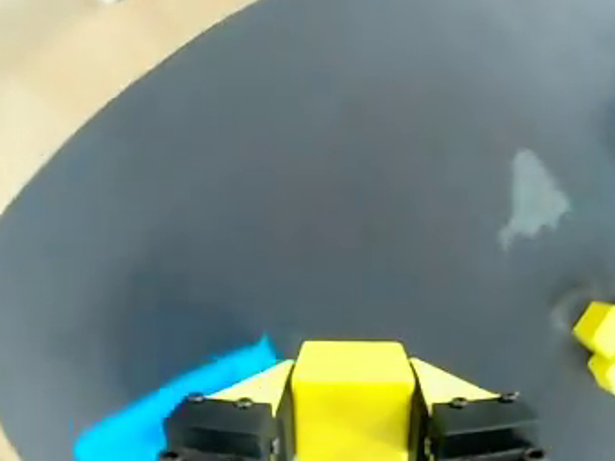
> i need the depth for the spot at column 557, row 414
(in centimeters)
23.3
> i need the depth for the spot at column 73, row 372
(in centimeters)
27.6
> i need the depth for the spot at column 507, row 91
(in centimeters)
25.0
> i need the depth for the spot at column 147, row 131
(in centimeters)
27.8
> i need the depth for the spot at column 213, row 380
(in centimeters)
19.5
